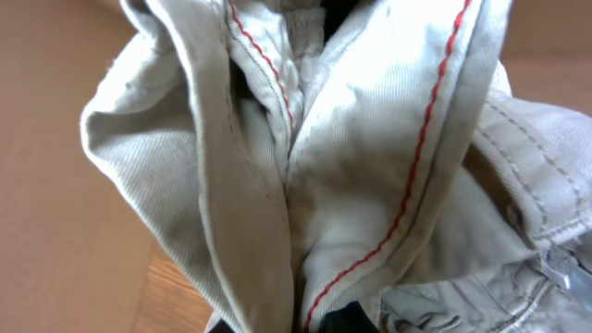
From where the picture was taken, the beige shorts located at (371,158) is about 8.8 centimeters away.
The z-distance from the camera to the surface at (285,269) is 8.4 centimeters.
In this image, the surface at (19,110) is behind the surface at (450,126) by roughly 31.6 centimeters.
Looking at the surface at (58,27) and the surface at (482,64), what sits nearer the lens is the surface at (482,64).
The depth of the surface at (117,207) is 52.1 centimeters.
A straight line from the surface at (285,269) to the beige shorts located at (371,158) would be 4.0 centimeters long.
